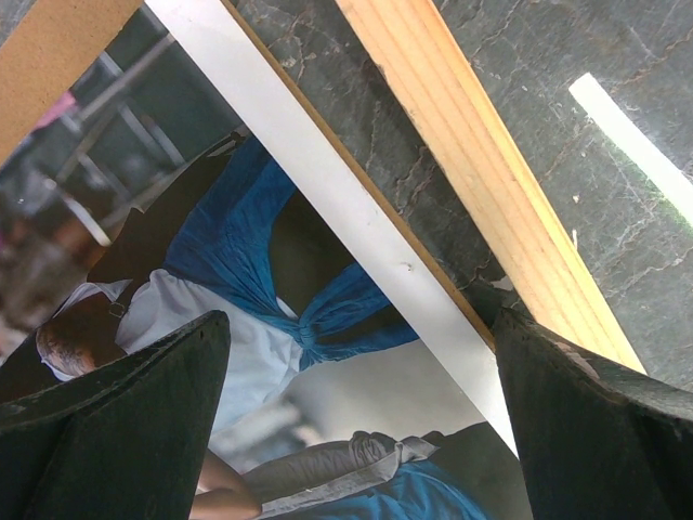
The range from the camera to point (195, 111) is 137 mm.
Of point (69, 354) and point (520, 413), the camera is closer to point (520, 413).
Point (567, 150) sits 128 mm from the camera.
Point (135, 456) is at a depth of 89 mm.
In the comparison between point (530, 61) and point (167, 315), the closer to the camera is point (530, 61).
